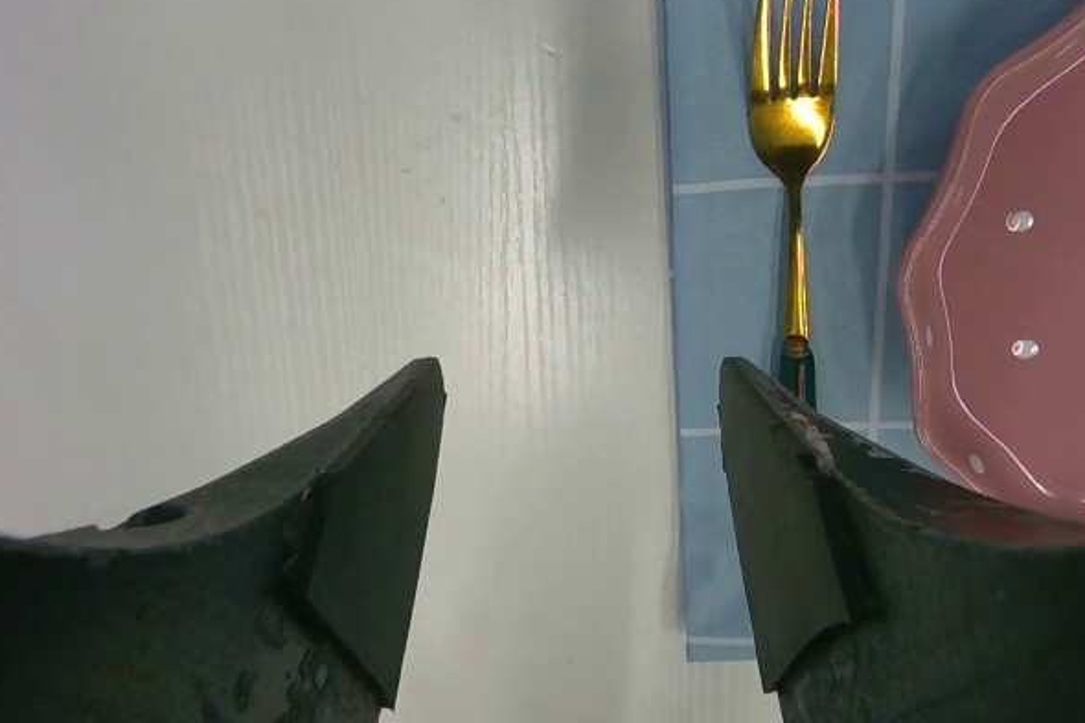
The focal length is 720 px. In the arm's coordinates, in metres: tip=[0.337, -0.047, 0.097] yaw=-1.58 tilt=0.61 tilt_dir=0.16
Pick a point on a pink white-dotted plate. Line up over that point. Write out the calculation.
Pink white-dotted plate: pixel (1032, 276)
Where the gripper would land: (609, 271)
Gap right in the picture ≈ 0.123 m
Gap up in the picture ≈ 0.004 m
Picture right, in the arm's axes = (cos(yaw), sin(yaw)) = (cos(-1.58), sin(-1.58)) = (-0.009, -1.000)
Picture up, in the arm's axes = (-sin(yaw), cos(yaw)) = (1.000, -0.009)
Move = gap right · picture right + gap up · picture up = 0.123 · (-0.009, -1.000) + 0.004 · (1.000, -0.009) = (0.003, -0.123) m
Target = tip + move = (0.337, -0.047) + (0.003, -0.123) = (0.340, -0.170) m
Length of the move = √(0.003² + (-0.123)²) = 0.123 m
Lined up already (within 0.02 m)? 0.123 ≥ 0.02, so no
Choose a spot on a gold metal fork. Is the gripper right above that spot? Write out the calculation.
Gold metal fork: pixel (791, 111)
Where the gripper would land: (609, 271)
Gap right in the picture ≈ 0.053 m
Gap up in the picture ≈ 0.049 m
Picture right, in the arm's axes = (cos(yaw), sin(yaw)) = (cos(-1.58), sin(-1.58)) = (-0.009, -1.000)
Picture up, in the arm's axes = (-sin(yaw), cos(yaw)) = (1.000, -0.009)
Move = gap right · picture right + gap up · picture up = 0.053 · (-0.009, -1.000) + 0.049 · (1.000, -0.009) = (0.049, -0.053) m
Target = tip + move = (0.337, -0.047) + (0.049, -0.053) = (0.386, -0.100) m
Length of the move = √(0.049² + (-0.053)²) = 0.072 m
Lined up (within 0.02 m)? 0.072 ≥ 0.02, so no
